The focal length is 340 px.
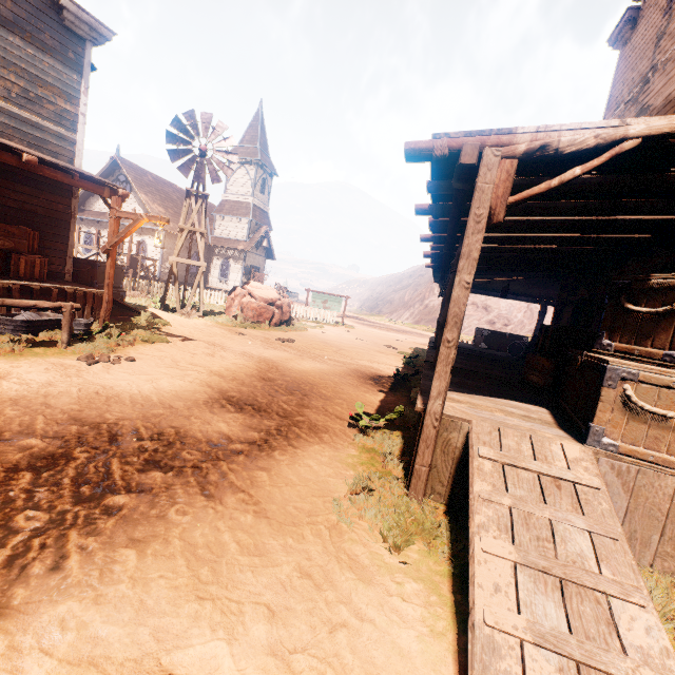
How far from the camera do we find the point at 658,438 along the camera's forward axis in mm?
3016

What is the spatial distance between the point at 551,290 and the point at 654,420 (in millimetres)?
12876

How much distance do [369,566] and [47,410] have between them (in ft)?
13.4

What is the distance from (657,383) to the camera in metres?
2.99

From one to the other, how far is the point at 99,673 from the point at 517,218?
6.81 metres

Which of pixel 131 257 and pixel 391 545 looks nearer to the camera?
pixel 391 545

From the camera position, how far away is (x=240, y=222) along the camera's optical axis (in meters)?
32.6

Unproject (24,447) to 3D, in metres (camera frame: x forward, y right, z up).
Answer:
(3.26, -3.02, -1.06)

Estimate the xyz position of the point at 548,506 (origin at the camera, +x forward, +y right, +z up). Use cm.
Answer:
(262, 164, -131)

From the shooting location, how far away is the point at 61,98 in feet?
29.8

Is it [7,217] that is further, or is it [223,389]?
[7,217]

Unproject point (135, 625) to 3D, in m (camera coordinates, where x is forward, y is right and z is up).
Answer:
(1.84, -1.10, -1.57)

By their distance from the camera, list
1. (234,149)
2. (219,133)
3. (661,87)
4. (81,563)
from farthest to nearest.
1. (234,149)
2. (219,133)
3. (661,87)
4. (81,563)

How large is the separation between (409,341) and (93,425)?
2073 cm

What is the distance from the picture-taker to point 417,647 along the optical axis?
78.3 inches

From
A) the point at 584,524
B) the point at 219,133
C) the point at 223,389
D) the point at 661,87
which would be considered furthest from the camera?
the point at 219,133

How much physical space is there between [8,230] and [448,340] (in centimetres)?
1027

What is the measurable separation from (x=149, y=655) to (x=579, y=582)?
8.32 ft

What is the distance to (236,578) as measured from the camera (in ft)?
7.38

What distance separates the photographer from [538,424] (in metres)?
3.73

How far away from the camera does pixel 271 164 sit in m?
34.6

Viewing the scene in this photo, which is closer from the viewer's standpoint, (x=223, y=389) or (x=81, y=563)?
(x=81, y=563)

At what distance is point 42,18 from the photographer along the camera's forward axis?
27.6ft
